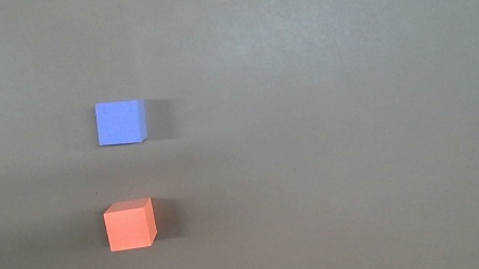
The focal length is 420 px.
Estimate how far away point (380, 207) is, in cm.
67.7
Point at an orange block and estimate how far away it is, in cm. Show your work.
Location: (131, 226)
Edge pixels: (126, 200), (134, 248)
Span in pixels = √((134 − 126)² + (248 − 200)²) = 49 px
Actual span ≈ 7.4 cm
Depth = focal length × actual span ÷ span in pixels = 420 × 7.4 ÷ 49 = 63.4 cm
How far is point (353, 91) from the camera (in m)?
0.65
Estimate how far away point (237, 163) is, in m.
0.67
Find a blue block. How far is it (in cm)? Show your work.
Location: (121, 125)
Edge pixels: (97, 124), (145, 120)
Span in pixels = √((145 − 97)² + (124 − 120)²) = 48 px
Actual span ≈ 6.7 cm
Depth = focal length × actual span ÷ span in pixels = 420 × 6.7 ÷ 48 = 58.6 cm
